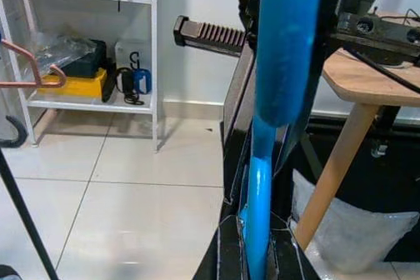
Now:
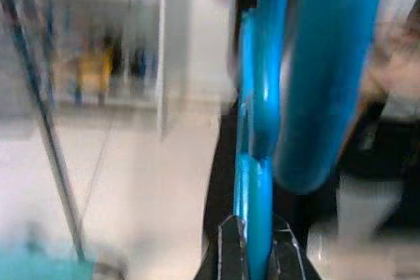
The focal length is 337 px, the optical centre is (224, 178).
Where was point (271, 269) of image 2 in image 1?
on the gripper
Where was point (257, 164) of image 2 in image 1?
moved
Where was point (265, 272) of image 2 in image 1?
on the gripper
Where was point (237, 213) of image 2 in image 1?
on the gripper
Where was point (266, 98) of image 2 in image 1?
moved
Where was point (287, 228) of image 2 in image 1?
on the gripper
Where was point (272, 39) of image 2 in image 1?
moved
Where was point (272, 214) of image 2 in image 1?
on the gripper
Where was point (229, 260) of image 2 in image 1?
on the gripper
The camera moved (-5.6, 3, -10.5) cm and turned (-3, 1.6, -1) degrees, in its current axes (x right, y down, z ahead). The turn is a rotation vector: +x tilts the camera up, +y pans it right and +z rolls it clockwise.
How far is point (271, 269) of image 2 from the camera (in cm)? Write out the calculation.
Same point in image 1: it moves with the camera, so can't triangulate
Depth: about 7.8 cm
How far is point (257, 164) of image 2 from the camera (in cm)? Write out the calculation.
Same point in image 1: it moved, so can't triangulate
Depth: about 9.1 cm
